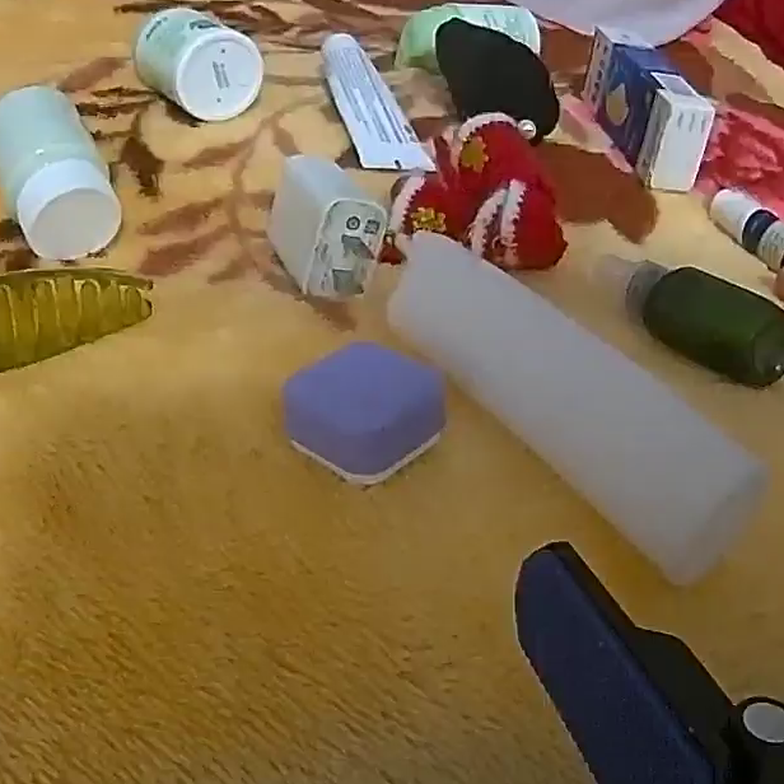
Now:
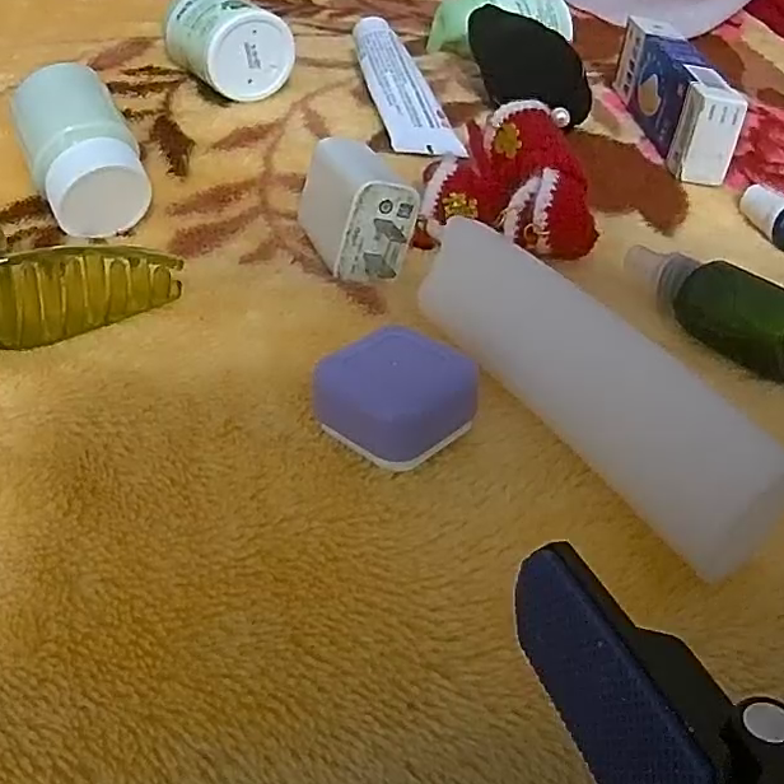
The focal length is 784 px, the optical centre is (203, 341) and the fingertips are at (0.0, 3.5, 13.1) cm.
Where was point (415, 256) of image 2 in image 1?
[384, 271]
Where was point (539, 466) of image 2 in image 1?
[508, 476]
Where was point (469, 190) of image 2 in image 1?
[436, 204]
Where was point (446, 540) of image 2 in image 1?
[417, 551]
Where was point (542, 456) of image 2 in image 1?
[511, 466]
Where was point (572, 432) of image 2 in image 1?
[540, 441]
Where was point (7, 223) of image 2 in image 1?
out of view
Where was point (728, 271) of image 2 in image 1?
[697, 277]
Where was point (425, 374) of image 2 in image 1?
[393, 388]
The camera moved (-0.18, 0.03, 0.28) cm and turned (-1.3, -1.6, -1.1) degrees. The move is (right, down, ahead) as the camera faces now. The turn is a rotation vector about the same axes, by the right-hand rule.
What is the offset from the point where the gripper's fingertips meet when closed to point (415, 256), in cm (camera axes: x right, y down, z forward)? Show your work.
Same point in image 1: (384, 271)
Lens distortion: small
Corrected for the turn = (384, 271) rotated by (1.3, 1.6, 1.1) degrees = (409, 256)
Parallax in x = 409 - 415 = -6 px, too small to triangulate
Depth ≈ 28.4 cm
Right of the camera ≈ 7.9 cm
Down from the camera ≈ -3.2 cm
From the fingertips = (right, down, depth) - fingertips = (7.9, -3.2, 28.4) - (0.0, 3.5, 13.1) = (7.9, -6.7, 15.3) cm
Between the fingers? no
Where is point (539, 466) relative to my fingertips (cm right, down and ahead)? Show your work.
Same point in image 1: (508, 476)
Lens distortion: too large to triangulate
Depth ≈ 16.7 cm
Right of the camera ≈ 7.7 cm
Down from the camera ≈ 2.9 cm
From the fingertips = (right, down, depth) - fingertips = (7.7, 2.9, 16.7) - (0.0, 3.5, 13.1) = (7.7, -0.6, 3.6) cm
Between the fingers? no
